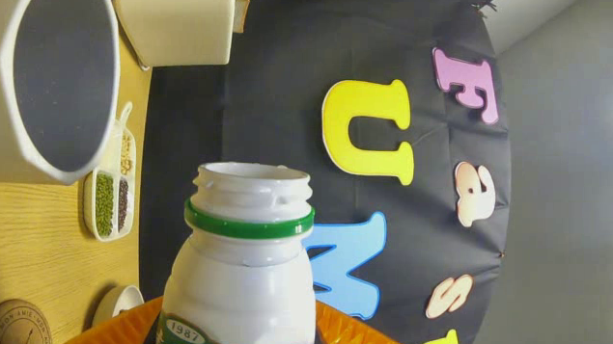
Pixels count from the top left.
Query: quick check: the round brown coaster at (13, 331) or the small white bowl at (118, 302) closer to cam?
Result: The round brown coaster
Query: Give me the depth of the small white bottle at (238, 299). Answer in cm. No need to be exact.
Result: 8 cm
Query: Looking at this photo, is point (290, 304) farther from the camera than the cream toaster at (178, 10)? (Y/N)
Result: N
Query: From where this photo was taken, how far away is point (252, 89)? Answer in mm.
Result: 751 mm
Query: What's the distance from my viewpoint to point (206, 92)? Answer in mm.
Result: 711 mm
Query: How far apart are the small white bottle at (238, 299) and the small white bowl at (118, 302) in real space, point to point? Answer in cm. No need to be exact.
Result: 29 cm
